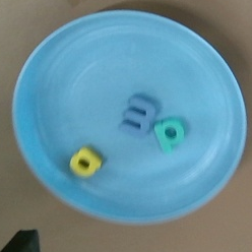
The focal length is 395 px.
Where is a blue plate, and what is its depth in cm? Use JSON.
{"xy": [109, 57], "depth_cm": 33.2}
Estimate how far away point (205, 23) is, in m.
0.33
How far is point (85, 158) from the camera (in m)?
0.36
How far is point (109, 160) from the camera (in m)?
0.37
